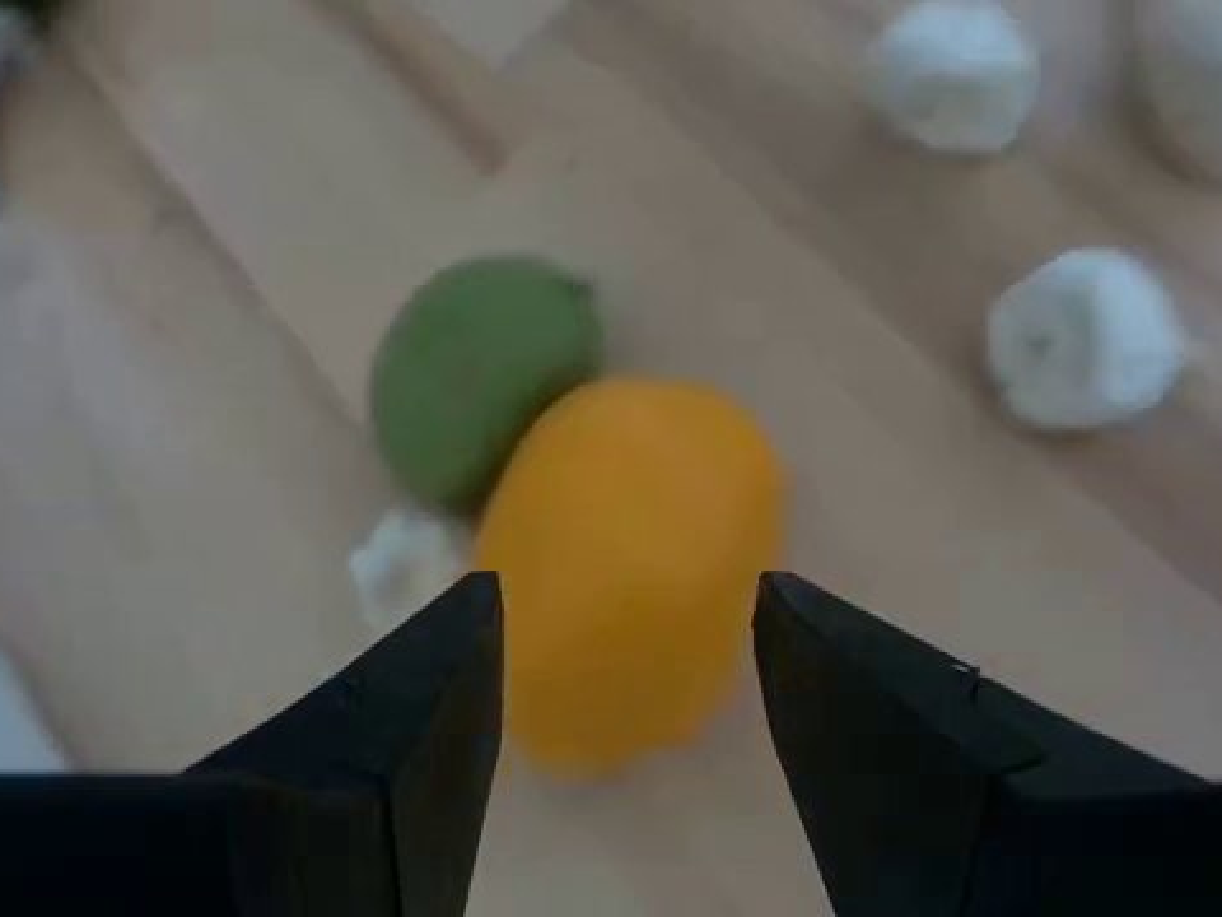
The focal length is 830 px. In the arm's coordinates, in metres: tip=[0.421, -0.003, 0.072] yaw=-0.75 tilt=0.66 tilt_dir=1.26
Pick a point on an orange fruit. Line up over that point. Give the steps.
Orange fruit: at (625, 566)
Where the gripper would land: (686, 617)
Error right in the picture ~ -0.009 m
Error up in the picture ~ 0.008 m
Picture right, in the arm's axes = (cos(yaw), sin(yaw)) = (cos(-0.75), sin(-0.75)) = (0.732, -0.682)
Picture up, in the arm's axes = (-sin(yaw), cos(yaw)) = (0.682, 0.732)
Move = error right * picture right + error up * picture up = -0.009 * (0.732, -0.682) + 0.008 * (0.682, 0.732) = (-0.001, 0.012) m
New position = tip + move = (0.421, -0.003) + (-0.001, 0.012) = (0.420, 0.009) m
Distance to move = sqrt((-0.001)**2 + 0.012**2) = 0.012 m
Lined up to begin with (within 0.02 m)? 0.012 < 0.02, so yes
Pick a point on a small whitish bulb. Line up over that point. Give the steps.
Small whitish bulb: at (406, 554)
Where the gripper would land: (686, 617)
Error right in the picture ~ -0.066 m
Error up in the picture ~ 0.015 m
Picture right, in the arm's axes = (cos(yaw), sin(yaw)) = (cos(-0.75), sin(-0.75)) = (0.732, -0.682)
Picture up, in the arm's axes = (-sin(yaw), cos(yaw)) = (0.682, 0.732)
Move = error right * picture right + error up * picture up = -0.066 * (0.732, -0.682) + 0.015 * (0.682, 0.732) = (-0.038, 0.056) m
New position = tip + move = (0.421, -0.003) + (-0.038, 0.056) = (0.383, 0.053) m
Distance to move = sqrt((-0.038)**2 + 0.056**2) = 0.068 m
Lined up to begin with (within 0.02 m)? 0.068 >= 0.02, so no
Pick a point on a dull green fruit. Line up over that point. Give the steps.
Dull green fruit: at (477, 375)
Where the gripper would land: (686, 617)
Error right in the picture ~ -0.044 m
Error up in the picture ~ 0.050 m
Picture right, in the arm's axes = (cos(yaw), sin(yaw)) = (cos(-0.75), sin(-0.75)) = (0.732, -0.682)
Picture up, in the arm's axes = (-sin(yaw), cos(yaw)) = (0.682, 0.732)
Move = error right * picture right + error up * picture up = -0.044 * (0.732, -0.682) + 0.050 * (0.682, 0.732) = (0.002, 0.067) m
New position = tip + move = (0.421, -0.003) + (0.002, 0.067) = (0.423, 0.064) m
Distance to move = sqrt(0.002**2 + 0.067**2) = 0.067 m
Lined up to begin with (within 0.02 m)? 0.067 >= 0.02, so no
